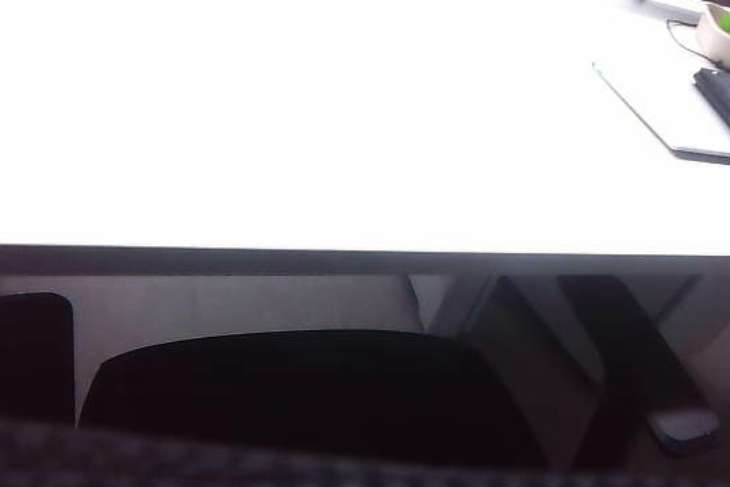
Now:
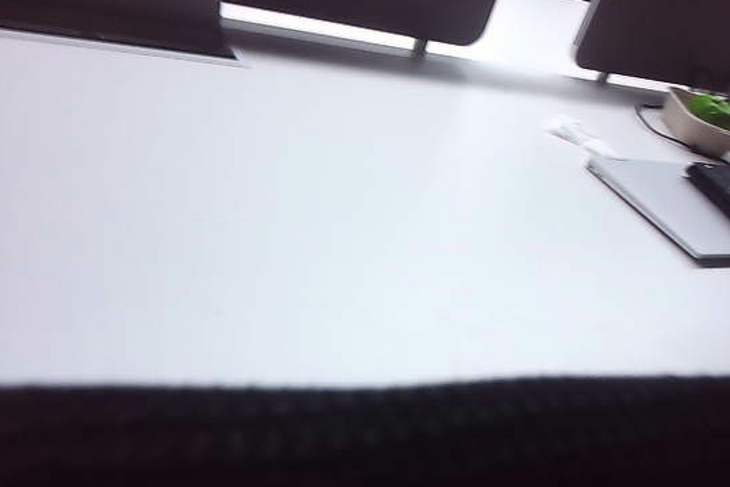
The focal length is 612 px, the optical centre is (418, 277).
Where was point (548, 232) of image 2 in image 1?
[529, 111]
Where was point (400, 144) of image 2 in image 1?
[407, 25]
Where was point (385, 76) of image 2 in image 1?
out of view
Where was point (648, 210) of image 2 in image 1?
[640, 106]
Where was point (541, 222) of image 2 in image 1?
[525, 103]
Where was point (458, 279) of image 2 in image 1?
[426, 133]
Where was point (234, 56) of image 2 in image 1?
out of view
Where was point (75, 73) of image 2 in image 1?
out of view
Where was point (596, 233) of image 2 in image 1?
[579, 118]
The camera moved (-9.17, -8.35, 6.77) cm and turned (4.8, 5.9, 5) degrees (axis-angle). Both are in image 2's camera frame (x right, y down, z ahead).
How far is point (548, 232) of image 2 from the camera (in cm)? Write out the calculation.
Match in image 1: (529, 111)
Lens distortion: small
Without the rotation = (529, 111) rotated by (-4.8, -5.9, -5) degrees = (451, 161)
Parallax in x = 451 − 548 = -97 px
Pixels from centre = 451 − 418 = 33 px
Depth = (focal length × move right − pixels from centre × move ahead) ÷ parallax = (612 × (-9.17) − 33 × 6.77) ÷ (-97) = (-5612.04 − 223.41) ÷ (-97) = -5835.45 ÷ (-97) = 60.2 cm
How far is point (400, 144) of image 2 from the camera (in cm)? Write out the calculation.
Match in image 1: (407, 25)
Lens distortion: small
Without the rotation = (407, 25) rotated by (-4.8, -5.9, -5) degrees = (326, 86)
Parallax in x = 326 − 400 = -74 px
Pixels from centre = 326 − 418 = -92 px
Depth = (focal length × move right − pixels from centre × move ahead) ÷ parallax = (612 × (-9.17) − (-92) × 6.77) ÷ (-74) = (-5612.04 − (-622.84)) ÷ (-74) = -4989.2 ÷ (-74) = 67.4 cm
